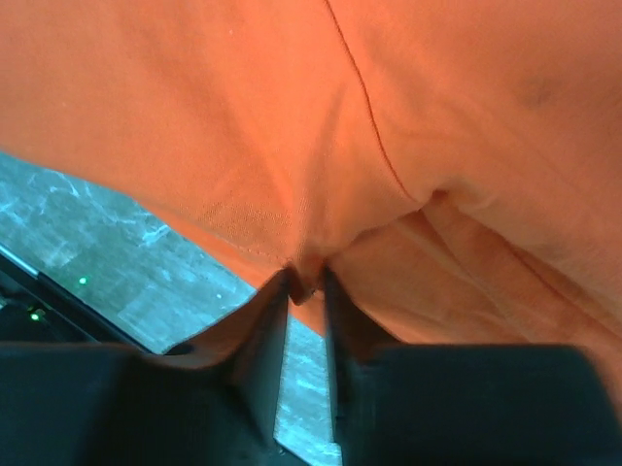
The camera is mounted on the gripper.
Input: what is distance of pixel <511, 209> to the camera
Output: 9.0 centimetres, roughly.
Input: depth from camera for pixel <75, 145>
Output: 13.7 centimetres from the camera.
Input: Which lies at a shorter distance from the camera: pixel <476, 316> or pixel <560, 188>?
Output: I'd say pixel <560, 188>.
Input: Is it more than 20 centimetres from the camera to pixel <490, 193>? Yes or no?
Output: No.
Input: Estimate the distance from the camera to pixel <382, 20>.
Output: Estimated at 8.3 centimetres.
Input: From where this photo was taken, how far away is pixel <150, 132>?
Output: It's 12.3 centimetres away.
